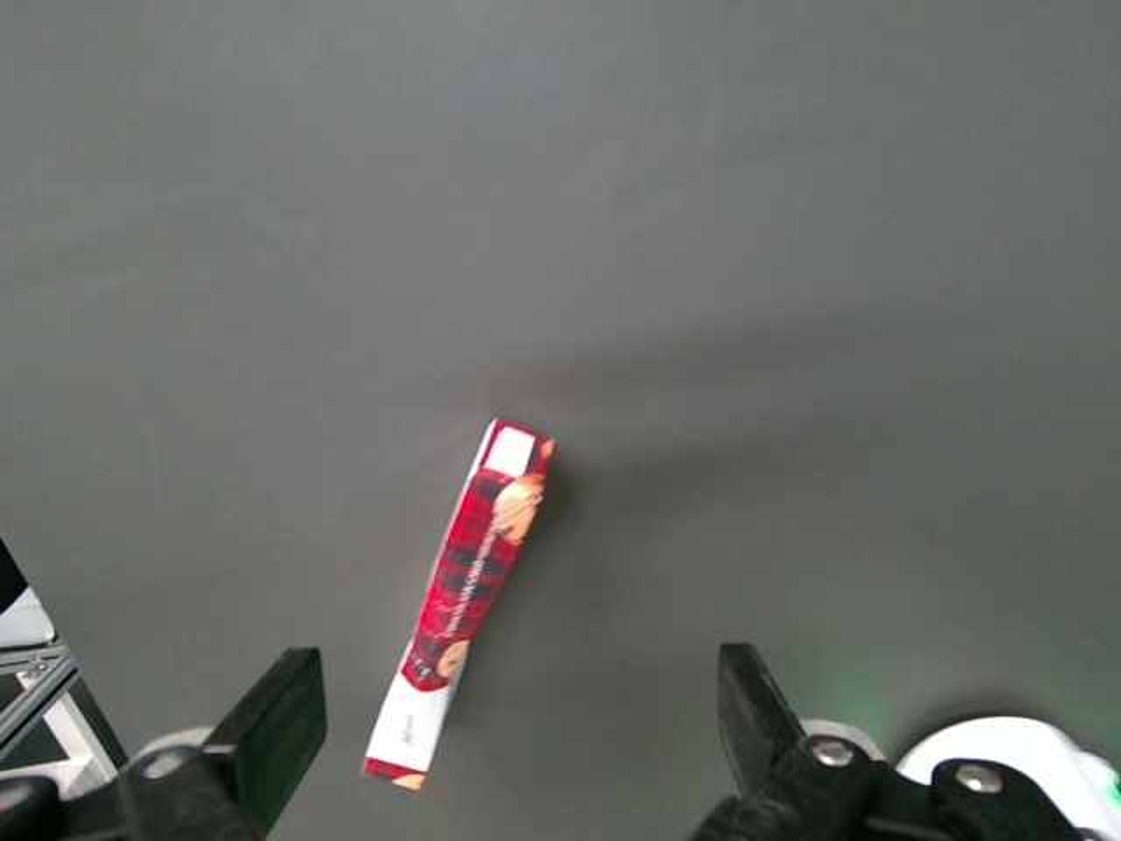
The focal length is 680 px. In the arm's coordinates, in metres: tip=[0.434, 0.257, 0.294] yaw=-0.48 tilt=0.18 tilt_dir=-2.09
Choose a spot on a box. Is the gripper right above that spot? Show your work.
Box: at (459, 601)
Spot straight below the gripper: (547, 338)
Error right in the picture ≈ -0.061 m
Error up in the picture ≈ -0.162 m
Picture right, in the arm's axes = (cos(yaw), sin(yaw)) = (cos(-0.48), sin(-0.48)) = (0.887, -0.462)
Picture up, in the arm's axes = (-sin(yaw), cos(yaw)) = (0.462, 0.887)
Move = error right * picture right + error up * picture up = -0.061 * (0.887, -0.462) + (-0.162) * (0.462, 0.887) = (-0.129, -0.116) m
Goal = tip + move = (0.434, 0.257) + (-0.129, -0.116) = (0.305, 0.141) m
Distance to move = sqrt((-0.129)^2 + (-0.116)^2) = 0.173 m
Lined up (within 0.02 m)? 0.173 >= 0.02, so no
